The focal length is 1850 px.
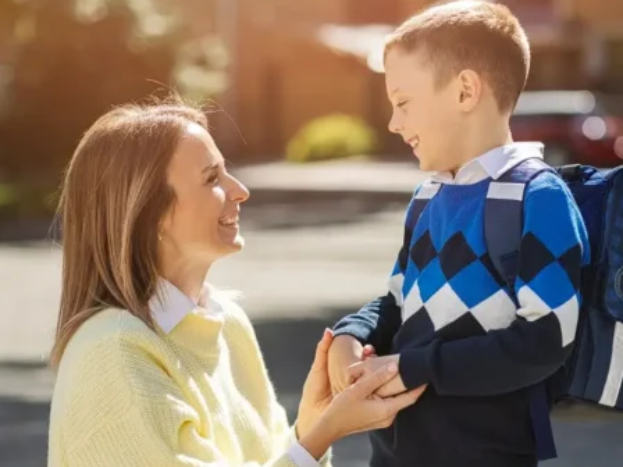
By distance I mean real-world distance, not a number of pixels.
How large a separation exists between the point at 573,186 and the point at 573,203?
135mm

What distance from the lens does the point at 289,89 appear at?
56.0 meters

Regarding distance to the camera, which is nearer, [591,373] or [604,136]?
[591,373]

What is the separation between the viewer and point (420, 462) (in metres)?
3.34

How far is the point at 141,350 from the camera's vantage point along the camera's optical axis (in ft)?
11.1

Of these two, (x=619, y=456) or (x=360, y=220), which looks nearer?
(x=619, y=456)

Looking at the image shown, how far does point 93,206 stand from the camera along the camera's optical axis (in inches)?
135

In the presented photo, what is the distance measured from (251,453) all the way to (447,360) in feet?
2.01

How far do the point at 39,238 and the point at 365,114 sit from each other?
3260 cm

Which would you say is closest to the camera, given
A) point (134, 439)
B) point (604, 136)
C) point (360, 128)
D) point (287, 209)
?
point (134, 439)

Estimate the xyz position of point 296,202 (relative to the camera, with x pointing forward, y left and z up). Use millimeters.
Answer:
(29890, 235, 504)

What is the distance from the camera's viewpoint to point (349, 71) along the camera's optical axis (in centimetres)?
5496

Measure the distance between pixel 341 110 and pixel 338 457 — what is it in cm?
4849

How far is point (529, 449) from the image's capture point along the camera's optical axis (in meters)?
3.34

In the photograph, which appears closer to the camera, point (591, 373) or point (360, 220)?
point (591, 373)

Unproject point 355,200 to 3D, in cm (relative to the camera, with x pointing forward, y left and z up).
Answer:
(2959, -70, 52)

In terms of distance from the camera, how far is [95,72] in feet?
127

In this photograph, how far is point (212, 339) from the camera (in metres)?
3.60

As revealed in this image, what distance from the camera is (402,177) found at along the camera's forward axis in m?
36.0

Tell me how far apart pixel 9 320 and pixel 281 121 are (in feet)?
140

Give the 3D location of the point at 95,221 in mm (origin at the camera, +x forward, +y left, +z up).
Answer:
(3441, 401, 22)

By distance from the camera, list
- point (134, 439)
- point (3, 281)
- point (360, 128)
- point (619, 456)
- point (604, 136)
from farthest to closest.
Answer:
point (360, 128)
point (604, 136)
point (3, 281)
point (619, 456)
point (134, 439)

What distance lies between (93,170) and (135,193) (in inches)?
3.7
